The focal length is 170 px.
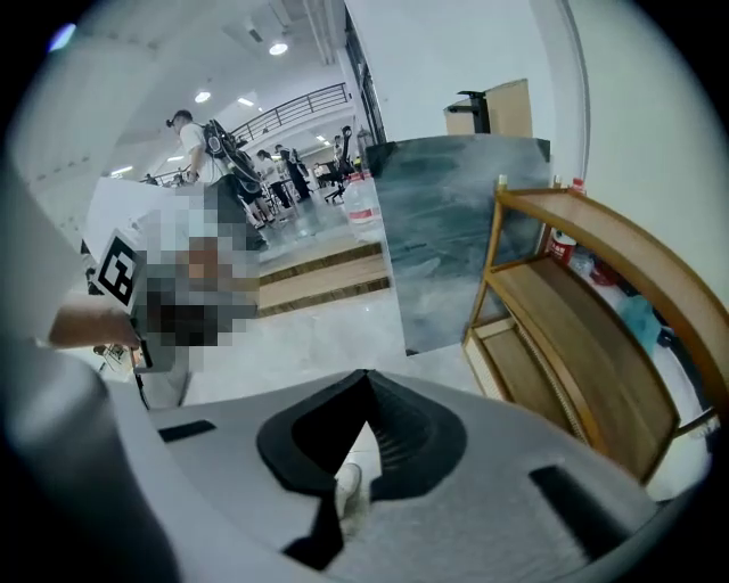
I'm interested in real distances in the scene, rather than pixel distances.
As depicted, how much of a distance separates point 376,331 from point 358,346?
5.21 inches

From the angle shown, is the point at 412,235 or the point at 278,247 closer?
the point at 412,235

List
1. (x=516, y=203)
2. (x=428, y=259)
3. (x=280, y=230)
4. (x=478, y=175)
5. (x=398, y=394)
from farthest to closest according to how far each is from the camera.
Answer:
(x=280, y=230)
(x=428, y=259)
(x=478, y=175)
(x=516, y=203)
(x=398, y=394)

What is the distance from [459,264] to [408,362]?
0.526 metres

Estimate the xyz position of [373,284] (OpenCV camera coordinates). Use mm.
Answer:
(46, -14, 1176)

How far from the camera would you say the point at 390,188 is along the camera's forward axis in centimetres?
33.9

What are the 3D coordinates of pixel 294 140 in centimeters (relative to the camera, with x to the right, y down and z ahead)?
(-188.8, -382.2, 349.8)

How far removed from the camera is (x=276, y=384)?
807 mm

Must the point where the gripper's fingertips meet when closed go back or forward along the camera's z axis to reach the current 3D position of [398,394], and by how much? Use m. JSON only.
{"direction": "back", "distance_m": 0.031}

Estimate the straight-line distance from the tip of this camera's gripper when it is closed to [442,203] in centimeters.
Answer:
40.2

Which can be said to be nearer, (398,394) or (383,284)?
(398,394)

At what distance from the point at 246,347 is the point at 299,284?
0.633 meters

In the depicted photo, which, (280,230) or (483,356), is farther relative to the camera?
(280,230)

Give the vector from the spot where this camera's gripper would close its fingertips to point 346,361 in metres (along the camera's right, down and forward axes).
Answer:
(-0.095, 0.341, 0.739)

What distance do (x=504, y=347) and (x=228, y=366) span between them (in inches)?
65.41

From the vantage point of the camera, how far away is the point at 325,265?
4.684ft

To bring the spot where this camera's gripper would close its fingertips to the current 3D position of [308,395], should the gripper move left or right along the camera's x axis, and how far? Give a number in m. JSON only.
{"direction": "left", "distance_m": 0.020}

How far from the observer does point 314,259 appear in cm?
139.4

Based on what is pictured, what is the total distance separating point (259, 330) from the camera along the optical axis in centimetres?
116.3

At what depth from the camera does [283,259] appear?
1.574m

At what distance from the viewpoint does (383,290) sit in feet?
3.931

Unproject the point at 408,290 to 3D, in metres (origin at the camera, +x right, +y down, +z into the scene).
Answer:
(0.132, 0.015, 0.529)

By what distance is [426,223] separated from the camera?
39.4cm

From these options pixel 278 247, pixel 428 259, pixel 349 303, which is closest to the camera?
pixel 428 259

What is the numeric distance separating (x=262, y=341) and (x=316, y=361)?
0.497m

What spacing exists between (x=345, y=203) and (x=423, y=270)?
1062 mm

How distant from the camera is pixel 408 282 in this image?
50.9 centimetres
